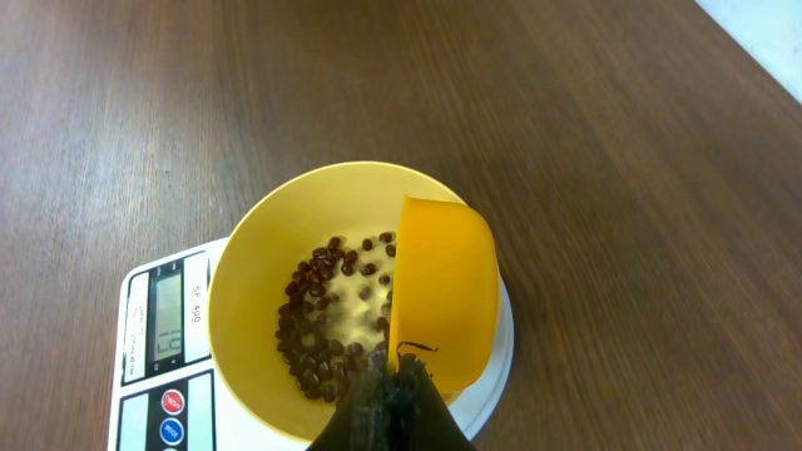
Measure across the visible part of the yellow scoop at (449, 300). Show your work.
Actual size ≈ 3.1 cm
Edge pixels: (393, 297), (497, 304)
Apparent size = √((497 - 393)² + (304 - 297)²) = 104 px
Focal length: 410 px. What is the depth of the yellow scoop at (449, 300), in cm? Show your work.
Distance = focal length · actual size / apparent size = 410 · 3.1 / 104 = 12.2 cm
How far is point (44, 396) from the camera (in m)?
0.239
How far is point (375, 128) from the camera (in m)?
0.319
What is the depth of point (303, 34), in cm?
38.3
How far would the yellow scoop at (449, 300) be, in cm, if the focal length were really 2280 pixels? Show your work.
Distance = focal length · actual size / apparent size = 2280 · 3.1 / 104 = 68.0 cm
